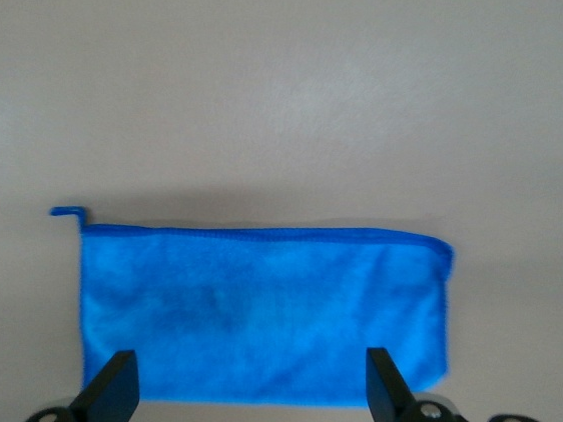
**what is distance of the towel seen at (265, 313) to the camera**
about 11.7 inches

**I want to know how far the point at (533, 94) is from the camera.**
about 11.1 inches

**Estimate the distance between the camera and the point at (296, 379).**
about 12.0 inches

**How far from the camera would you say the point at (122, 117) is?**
about 11.2 inches

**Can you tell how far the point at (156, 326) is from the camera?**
about 11.8 inches

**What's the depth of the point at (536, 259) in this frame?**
about 11.8 inches

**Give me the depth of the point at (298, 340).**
about 11.8 inches

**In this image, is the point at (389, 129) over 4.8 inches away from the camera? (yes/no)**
yes

